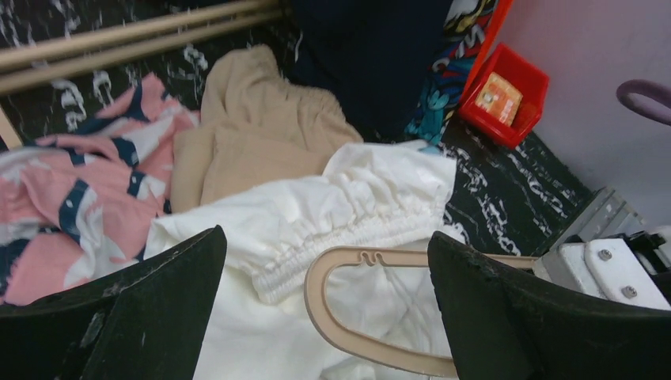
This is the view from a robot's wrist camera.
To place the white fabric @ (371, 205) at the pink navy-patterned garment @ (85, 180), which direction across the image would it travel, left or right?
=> left
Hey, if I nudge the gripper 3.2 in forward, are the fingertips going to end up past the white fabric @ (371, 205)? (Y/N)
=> N
